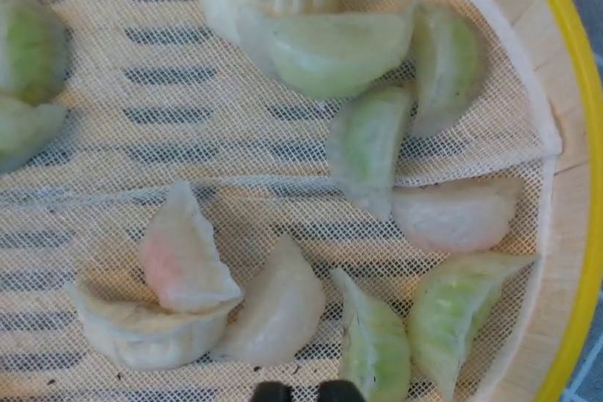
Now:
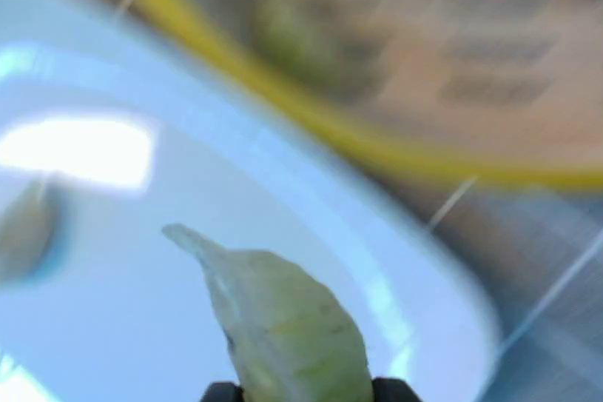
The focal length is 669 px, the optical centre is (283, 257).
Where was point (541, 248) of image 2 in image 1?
out of view
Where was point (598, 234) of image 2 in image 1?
out of view
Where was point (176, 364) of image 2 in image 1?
out of view
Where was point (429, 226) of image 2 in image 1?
out of view
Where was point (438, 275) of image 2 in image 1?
out of view
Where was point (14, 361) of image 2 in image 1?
out of view
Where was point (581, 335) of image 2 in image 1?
out of view
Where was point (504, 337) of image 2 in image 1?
out of view
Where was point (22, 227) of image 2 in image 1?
out of view
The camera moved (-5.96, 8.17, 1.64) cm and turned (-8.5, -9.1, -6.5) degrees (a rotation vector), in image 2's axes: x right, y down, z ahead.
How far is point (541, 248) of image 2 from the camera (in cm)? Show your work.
In image 1: out of view, so can't triangulate
Depth by eye ~ 24.6 cm
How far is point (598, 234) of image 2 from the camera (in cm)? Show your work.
In image 1: out of view, so can't triangulate
Depth by eye ~ 24.3 cm
